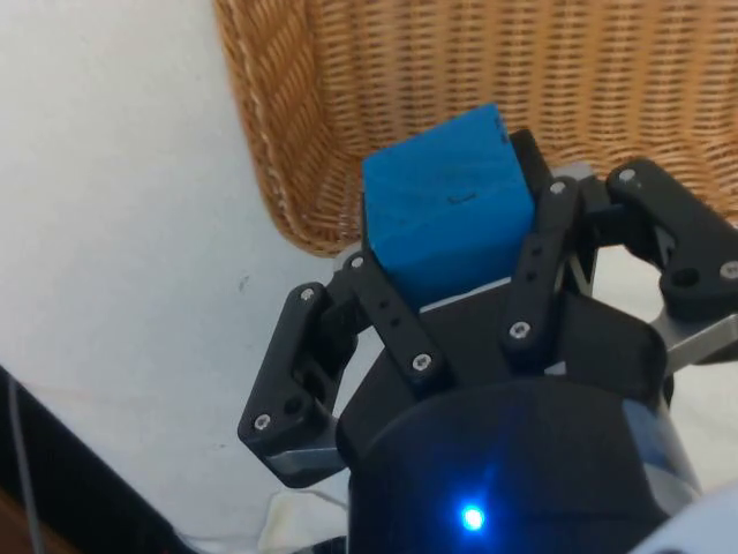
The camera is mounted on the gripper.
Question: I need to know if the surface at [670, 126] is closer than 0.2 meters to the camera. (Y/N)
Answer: N

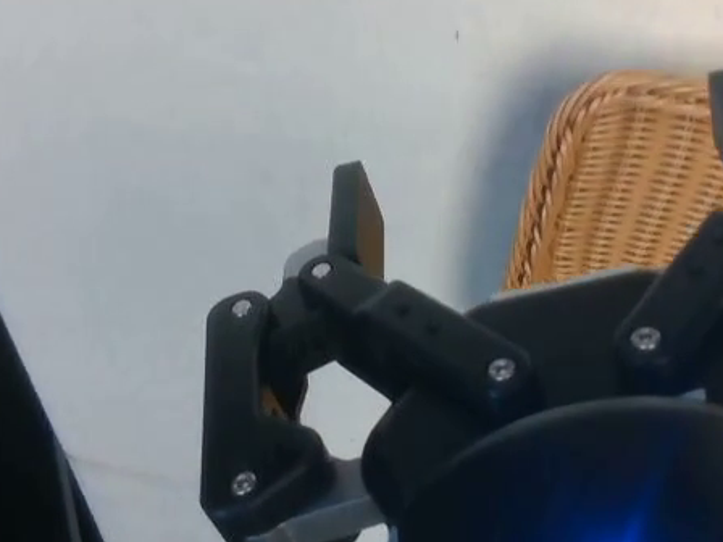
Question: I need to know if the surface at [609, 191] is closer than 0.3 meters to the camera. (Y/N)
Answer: N

